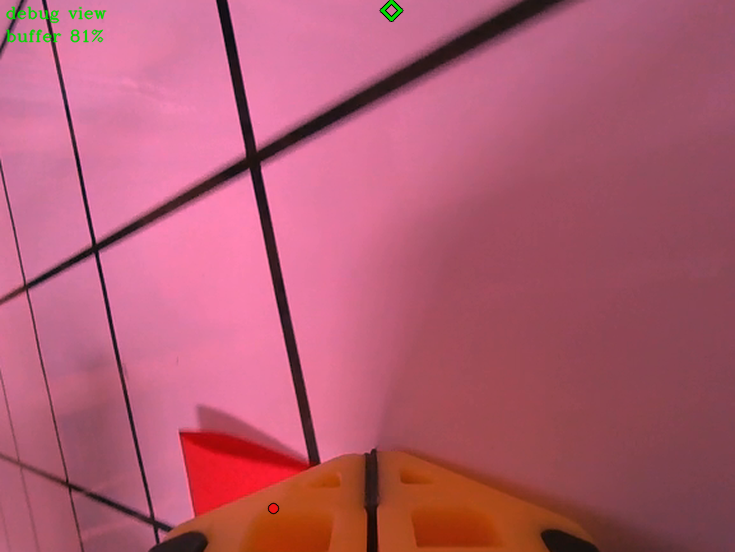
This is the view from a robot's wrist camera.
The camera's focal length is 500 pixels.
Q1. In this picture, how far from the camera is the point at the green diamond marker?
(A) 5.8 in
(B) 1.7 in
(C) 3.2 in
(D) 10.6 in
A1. C

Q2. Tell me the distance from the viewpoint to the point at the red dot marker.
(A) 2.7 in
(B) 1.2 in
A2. A

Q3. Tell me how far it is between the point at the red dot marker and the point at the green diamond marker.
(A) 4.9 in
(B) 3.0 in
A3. B

